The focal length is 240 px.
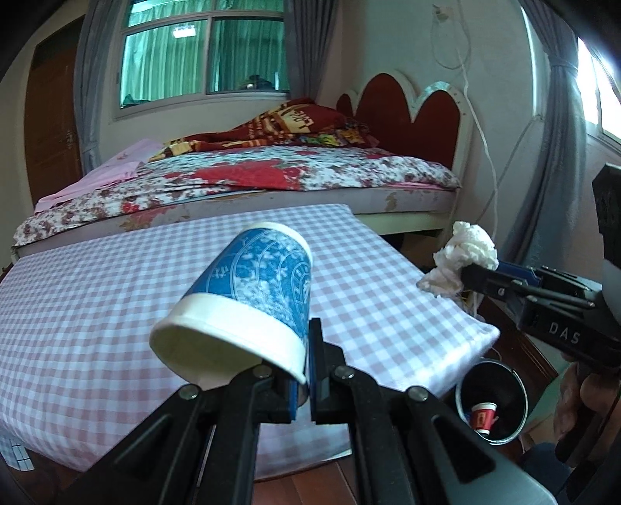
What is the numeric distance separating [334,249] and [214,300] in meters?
0.387

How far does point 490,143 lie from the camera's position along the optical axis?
2.346 ft

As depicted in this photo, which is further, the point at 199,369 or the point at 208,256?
the point at 208,256

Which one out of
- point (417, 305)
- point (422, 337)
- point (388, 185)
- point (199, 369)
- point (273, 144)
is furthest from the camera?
point (273, 144)

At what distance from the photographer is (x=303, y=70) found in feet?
5.051

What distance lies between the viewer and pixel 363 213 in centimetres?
80.9

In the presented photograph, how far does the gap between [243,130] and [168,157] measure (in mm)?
591

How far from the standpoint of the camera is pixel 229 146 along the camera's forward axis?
1238 mm

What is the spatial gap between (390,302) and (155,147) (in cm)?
170.5

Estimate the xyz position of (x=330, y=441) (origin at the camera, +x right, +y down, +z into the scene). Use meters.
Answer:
(0.026, 0.168, 0.182)

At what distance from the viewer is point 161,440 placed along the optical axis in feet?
0.142

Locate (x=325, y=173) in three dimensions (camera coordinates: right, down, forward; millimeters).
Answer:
(71, -291, 712)

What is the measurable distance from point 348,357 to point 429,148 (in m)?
1.219

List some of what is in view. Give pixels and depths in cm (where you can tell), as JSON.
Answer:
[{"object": "red cup", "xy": [483, 418]}, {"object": "tissue", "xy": [462, 260], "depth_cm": 13.7}, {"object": "checked table", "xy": [97, 311]}, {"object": "dark round bin", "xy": [501, 392]}]

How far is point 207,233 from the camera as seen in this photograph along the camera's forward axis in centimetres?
49.6

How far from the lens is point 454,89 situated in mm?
742

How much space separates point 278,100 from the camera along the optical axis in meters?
1.711

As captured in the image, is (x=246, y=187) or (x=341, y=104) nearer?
(x=246, y=187)
